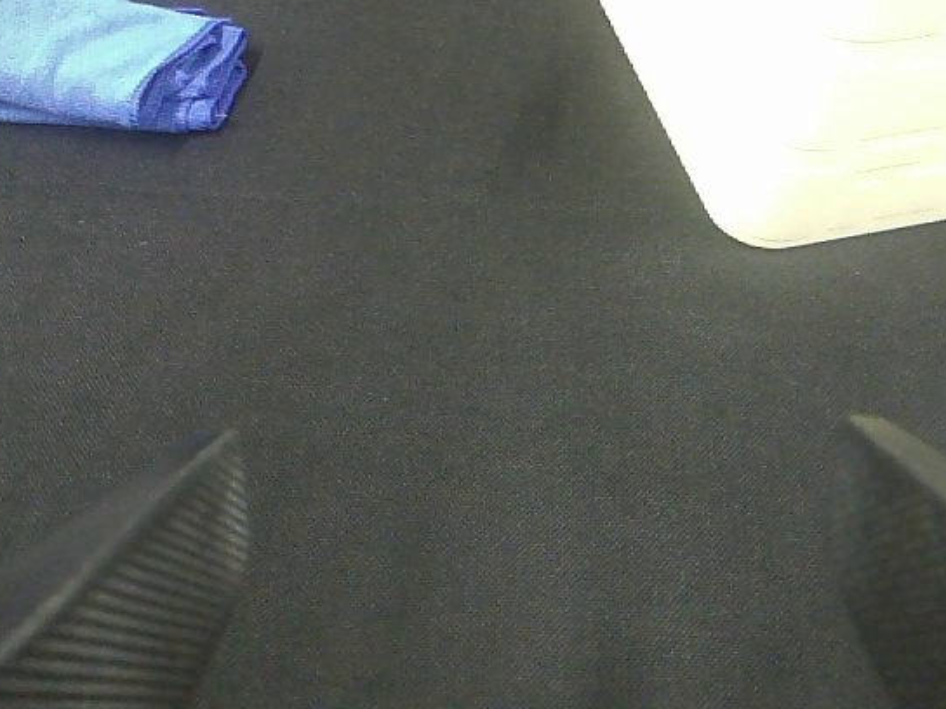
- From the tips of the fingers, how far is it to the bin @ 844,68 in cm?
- 28.3 cm
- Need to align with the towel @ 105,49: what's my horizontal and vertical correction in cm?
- Left: 22.1 cm; up: 1.1 cm
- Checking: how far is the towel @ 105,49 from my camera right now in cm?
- 47.3 cm
